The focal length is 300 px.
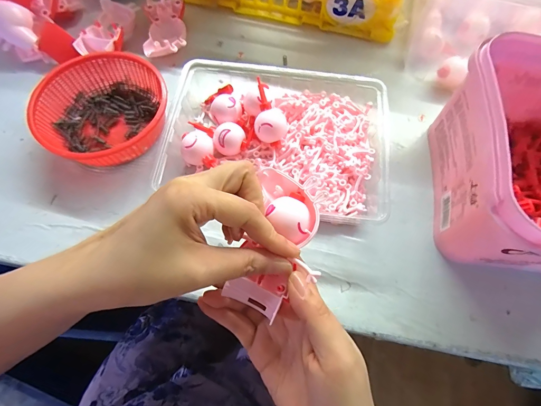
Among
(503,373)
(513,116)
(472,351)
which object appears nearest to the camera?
(472,351)

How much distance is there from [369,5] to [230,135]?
0.259 metres

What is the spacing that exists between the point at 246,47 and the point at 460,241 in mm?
349

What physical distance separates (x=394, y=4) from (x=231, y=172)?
340 mm

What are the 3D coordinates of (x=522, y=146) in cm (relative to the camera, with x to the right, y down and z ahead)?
(26.4, -5.9, 31.7)

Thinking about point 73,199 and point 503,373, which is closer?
point 73,199

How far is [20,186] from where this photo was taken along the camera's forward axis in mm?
318

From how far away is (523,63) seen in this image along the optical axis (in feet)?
0.930

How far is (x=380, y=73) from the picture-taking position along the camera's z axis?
0.397 meters

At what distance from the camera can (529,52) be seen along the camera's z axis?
0.273 metres

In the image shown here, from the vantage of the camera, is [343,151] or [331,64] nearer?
[343,151]

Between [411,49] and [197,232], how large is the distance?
1.201ft

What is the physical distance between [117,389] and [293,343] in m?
0.362

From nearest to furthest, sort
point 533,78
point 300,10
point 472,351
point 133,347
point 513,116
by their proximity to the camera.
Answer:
1. point 472,351
2. point 533,78
3. point 513,116
4. point 300,10
5. point 133,347

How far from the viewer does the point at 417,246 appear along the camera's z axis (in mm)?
303

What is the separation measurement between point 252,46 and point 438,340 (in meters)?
0.407

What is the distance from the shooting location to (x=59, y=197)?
0.316m

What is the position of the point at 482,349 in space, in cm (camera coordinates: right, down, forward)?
(18.7, 13.0, 26.6)

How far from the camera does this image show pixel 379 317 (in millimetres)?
274

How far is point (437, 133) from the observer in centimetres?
33.0

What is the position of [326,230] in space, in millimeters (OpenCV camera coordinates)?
(57, 28, 305)

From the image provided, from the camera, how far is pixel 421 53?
0.381 metres

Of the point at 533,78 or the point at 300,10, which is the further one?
the point at 300,10
